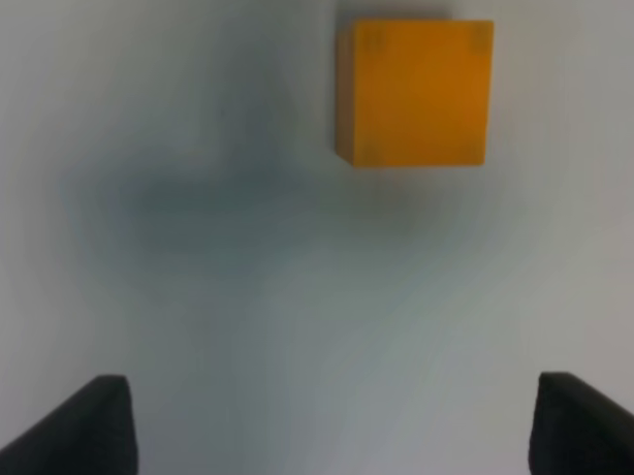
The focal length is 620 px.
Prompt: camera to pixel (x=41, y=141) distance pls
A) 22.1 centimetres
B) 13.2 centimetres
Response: A

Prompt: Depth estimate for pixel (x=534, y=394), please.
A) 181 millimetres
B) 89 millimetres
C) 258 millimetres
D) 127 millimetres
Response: C

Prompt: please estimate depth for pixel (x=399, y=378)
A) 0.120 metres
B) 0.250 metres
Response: B

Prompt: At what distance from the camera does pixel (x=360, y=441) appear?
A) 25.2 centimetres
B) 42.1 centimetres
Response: A

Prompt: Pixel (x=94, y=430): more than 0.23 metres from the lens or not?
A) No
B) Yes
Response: A

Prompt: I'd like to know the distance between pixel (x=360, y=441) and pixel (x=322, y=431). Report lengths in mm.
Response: 16 millimetres.

